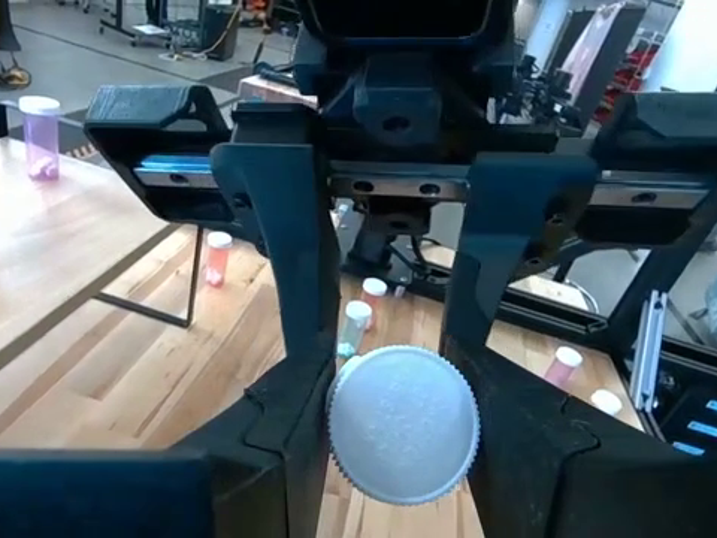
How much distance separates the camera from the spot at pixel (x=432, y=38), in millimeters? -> 133
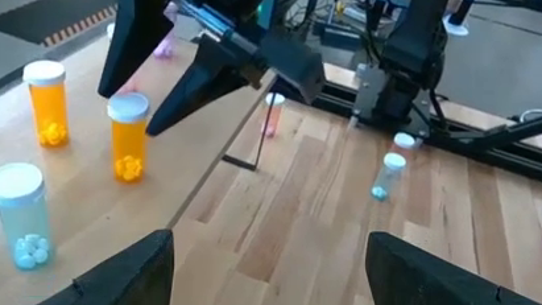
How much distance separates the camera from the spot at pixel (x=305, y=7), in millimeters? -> 2687
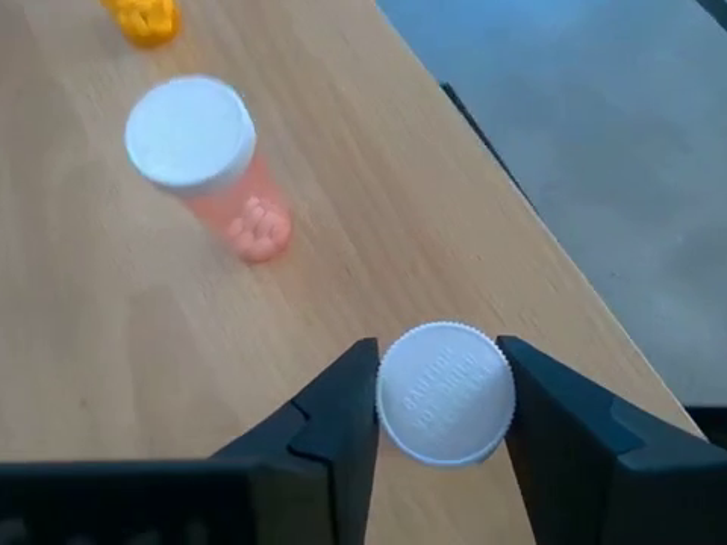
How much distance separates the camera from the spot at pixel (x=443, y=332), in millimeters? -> 92
